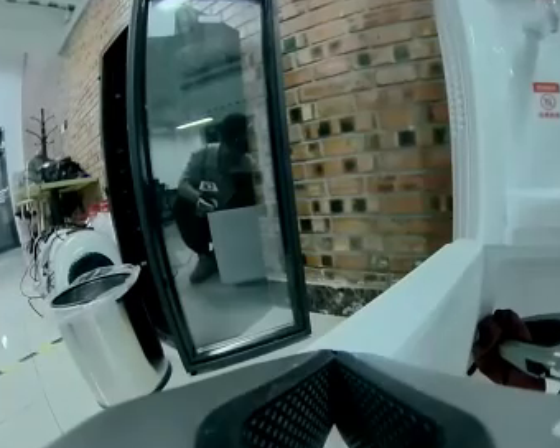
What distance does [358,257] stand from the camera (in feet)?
2.471

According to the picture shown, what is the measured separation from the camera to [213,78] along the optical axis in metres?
0.587

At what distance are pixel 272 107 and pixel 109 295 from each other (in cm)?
60.3

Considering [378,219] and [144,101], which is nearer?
[144,101]

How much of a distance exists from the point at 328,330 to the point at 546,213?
27.57 inches

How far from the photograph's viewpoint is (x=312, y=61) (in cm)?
69.2

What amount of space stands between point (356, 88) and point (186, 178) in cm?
51.9

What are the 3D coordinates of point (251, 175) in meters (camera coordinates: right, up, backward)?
(-0.077, 0.127, -0.653)

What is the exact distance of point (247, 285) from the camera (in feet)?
2.266

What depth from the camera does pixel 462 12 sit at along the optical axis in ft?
0.564

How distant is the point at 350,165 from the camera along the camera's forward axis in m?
0.702

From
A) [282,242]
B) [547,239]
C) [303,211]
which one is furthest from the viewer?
[303,211]

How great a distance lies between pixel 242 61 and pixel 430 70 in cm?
49.2

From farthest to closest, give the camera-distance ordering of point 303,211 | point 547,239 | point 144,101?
point 303,211, point 144,101, point 547,239

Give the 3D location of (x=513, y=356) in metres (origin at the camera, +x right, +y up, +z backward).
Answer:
(0.253, -0.152, -0.181)

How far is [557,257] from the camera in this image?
0.570ft

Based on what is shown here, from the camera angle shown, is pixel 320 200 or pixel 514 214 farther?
pixel 320 200

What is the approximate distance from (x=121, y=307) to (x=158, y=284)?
12.0 centimetres

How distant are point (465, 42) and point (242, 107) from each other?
0.534 m

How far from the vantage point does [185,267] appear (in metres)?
0.623

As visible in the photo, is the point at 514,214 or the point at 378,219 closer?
the point at 514,214

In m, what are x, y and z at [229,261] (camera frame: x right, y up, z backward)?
(-0.135, -0.098, -0.665)

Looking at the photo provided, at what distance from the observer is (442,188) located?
562mm
